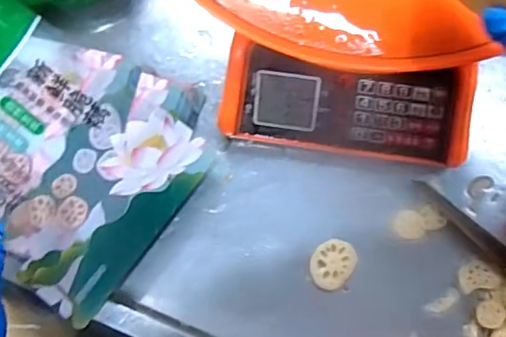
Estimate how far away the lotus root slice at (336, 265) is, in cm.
51.3
